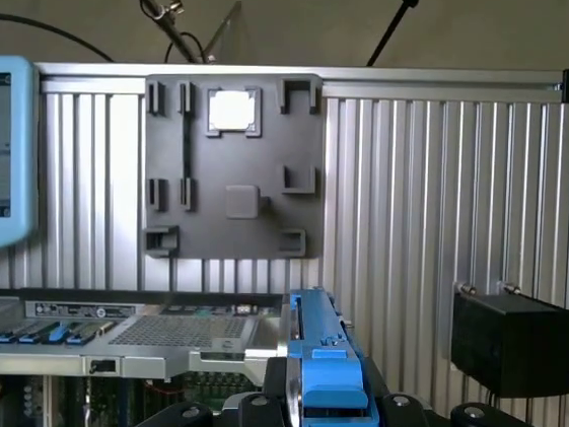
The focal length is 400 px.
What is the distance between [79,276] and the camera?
48.2cm

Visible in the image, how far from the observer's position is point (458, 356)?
1.457ft

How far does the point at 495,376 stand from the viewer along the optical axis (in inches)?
15.05

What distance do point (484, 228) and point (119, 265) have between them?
0.44 meters

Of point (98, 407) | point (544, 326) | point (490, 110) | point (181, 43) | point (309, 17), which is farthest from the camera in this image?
point (309, 17)

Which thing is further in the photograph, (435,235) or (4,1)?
(4,1)

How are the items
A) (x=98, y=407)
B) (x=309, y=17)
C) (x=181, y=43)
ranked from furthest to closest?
(x=309, y=17)
(x=181, y=43)
(x=98, y=407)

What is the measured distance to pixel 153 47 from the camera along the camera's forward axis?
1.30 metres

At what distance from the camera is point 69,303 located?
46.6cm

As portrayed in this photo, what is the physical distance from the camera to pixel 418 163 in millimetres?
471

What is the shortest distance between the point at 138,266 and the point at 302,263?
0.20m

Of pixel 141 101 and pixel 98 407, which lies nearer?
pixel 98 407

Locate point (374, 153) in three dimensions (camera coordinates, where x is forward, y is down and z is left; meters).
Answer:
(0.476, -0.072, -0.108)

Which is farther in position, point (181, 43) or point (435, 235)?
point (181, 43)

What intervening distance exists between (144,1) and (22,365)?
518mm

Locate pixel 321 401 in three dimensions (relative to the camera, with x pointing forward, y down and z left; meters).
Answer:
(0.096, 0.045, -0.009)

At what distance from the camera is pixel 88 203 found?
0.48 m

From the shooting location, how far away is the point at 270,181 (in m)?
0.47

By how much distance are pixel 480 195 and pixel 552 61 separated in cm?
113.6

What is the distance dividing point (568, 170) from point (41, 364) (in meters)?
0.58

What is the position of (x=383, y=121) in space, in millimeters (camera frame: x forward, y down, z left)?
(471, -109, -118)

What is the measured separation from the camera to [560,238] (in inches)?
18.51

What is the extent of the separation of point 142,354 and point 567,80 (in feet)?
1.78
